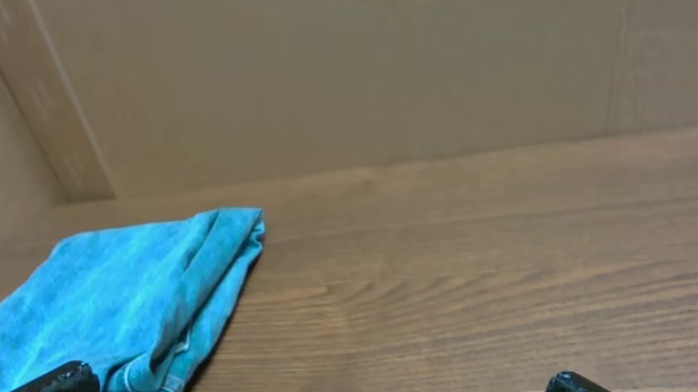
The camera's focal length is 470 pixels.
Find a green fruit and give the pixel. Not in view
Where in the image can you see a plain brown wall? (367, 62)
